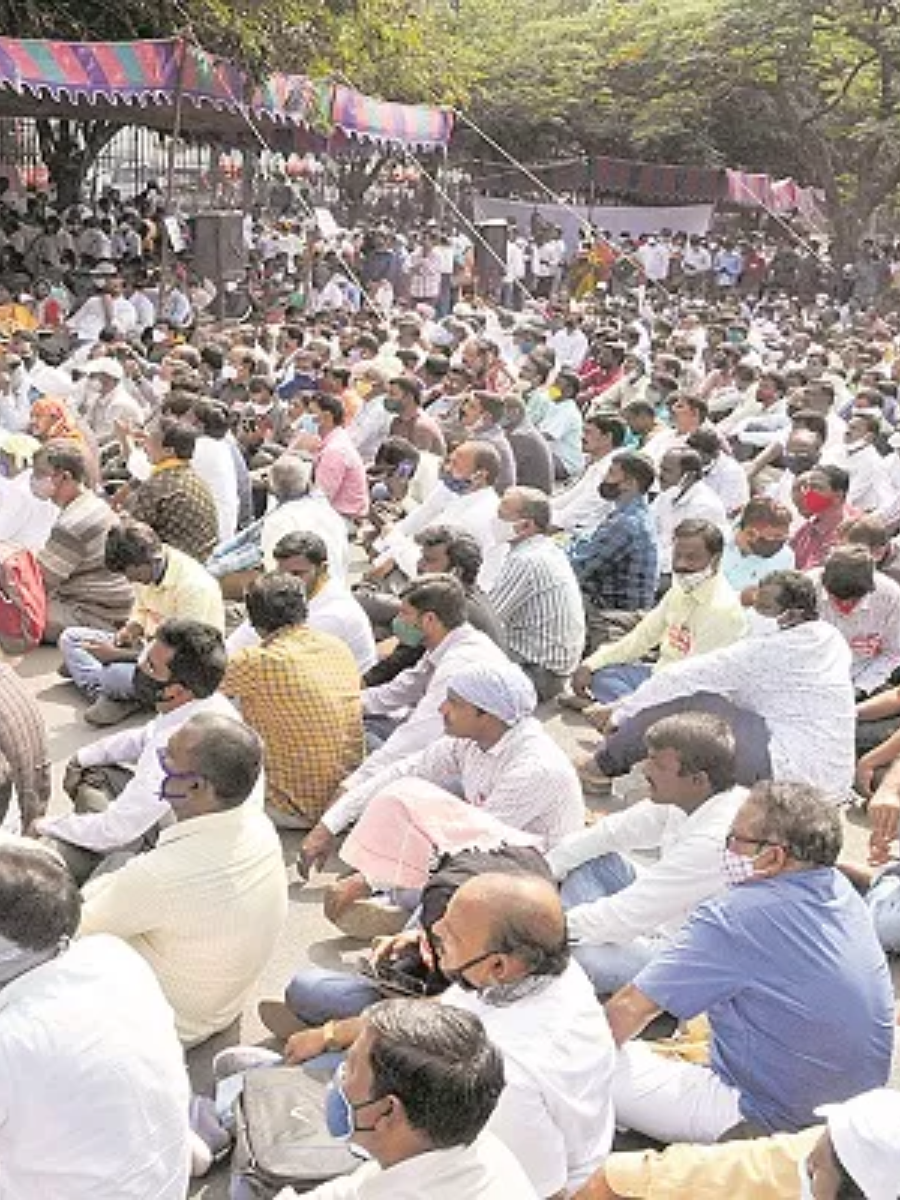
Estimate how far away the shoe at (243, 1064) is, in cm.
388.2
